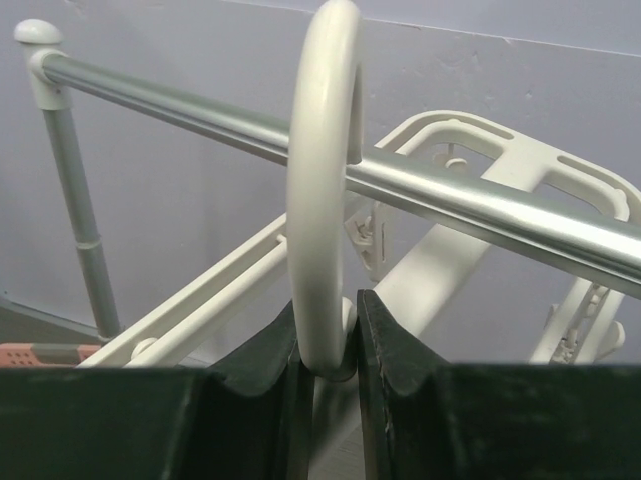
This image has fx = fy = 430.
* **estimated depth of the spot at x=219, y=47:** 53.2 centimetres.
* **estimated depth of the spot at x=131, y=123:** 63.1 centimetres.
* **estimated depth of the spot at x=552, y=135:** 44.5 centimetres.
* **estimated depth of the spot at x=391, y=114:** 49.7 centimetres.
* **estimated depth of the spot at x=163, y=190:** 66.5 centimetres.
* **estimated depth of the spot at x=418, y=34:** 44.9 centimetres.
